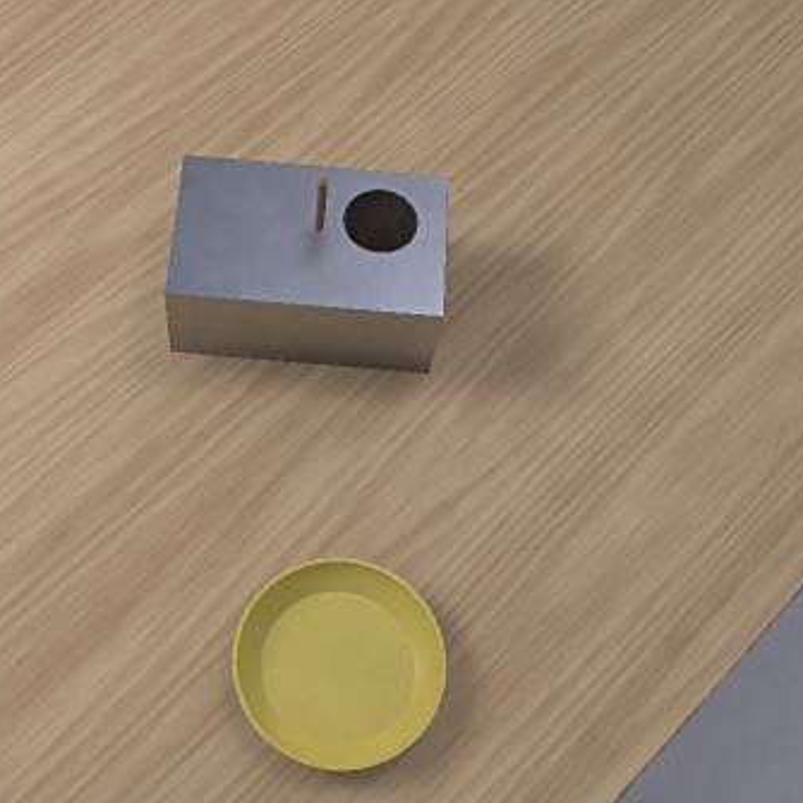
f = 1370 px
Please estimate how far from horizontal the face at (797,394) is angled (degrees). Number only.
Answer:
0
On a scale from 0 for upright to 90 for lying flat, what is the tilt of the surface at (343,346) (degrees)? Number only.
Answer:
0
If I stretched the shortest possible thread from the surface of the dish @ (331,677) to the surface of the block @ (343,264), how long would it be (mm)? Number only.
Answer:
124
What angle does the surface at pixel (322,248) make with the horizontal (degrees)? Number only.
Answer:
0
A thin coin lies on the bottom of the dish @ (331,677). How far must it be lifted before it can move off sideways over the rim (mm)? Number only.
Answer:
13
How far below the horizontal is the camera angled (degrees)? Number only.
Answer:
64
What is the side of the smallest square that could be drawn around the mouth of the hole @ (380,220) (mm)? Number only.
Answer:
42
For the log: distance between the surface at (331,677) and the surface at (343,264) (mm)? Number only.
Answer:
224
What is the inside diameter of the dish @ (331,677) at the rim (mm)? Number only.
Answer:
107
